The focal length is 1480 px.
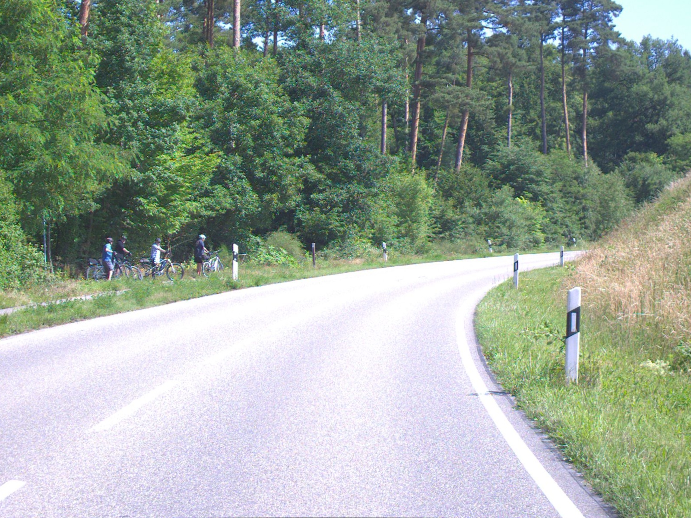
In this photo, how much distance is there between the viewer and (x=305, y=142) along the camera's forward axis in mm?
71225

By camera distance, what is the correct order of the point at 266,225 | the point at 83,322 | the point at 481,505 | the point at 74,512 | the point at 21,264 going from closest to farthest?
1. the point at 74,512
2. the point at 481,505
3. the point at 83,322
4. the point at 21,264
5. the point at 266,225

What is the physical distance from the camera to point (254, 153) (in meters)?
70.0

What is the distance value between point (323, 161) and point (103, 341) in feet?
170

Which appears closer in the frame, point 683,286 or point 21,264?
point 683,286

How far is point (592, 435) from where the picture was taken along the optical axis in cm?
1029

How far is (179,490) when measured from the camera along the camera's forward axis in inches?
343

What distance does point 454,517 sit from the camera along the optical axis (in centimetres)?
800

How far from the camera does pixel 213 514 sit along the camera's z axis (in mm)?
8054

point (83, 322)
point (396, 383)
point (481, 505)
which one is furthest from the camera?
point (83, 322)

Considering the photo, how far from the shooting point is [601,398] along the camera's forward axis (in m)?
12.2

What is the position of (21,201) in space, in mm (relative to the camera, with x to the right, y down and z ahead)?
(-8115, -1440, 36963)

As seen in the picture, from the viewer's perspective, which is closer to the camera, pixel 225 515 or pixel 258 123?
pixel 225 515

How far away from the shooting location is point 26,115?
40.0 m

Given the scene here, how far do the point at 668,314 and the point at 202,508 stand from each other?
42.2 ft

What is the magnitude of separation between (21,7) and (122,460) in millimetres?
33932

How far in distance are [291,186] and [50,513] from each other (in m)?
61.5

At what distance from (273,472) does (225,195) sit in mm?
56230

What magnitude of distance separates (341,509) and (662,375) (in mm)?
7740

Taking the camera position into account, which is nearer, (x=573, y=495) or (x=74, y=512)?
(x=74, y=512)

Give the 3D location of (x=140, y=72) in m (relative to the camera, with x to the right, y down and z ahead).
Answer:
(-7.95, -7.18, 57.27)

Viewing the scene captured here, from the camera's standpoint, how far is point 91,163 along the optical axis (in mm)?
40740

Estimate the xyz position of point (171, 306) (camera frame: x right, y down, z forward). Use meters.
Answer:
(-3.34, 0.90, 28.27)
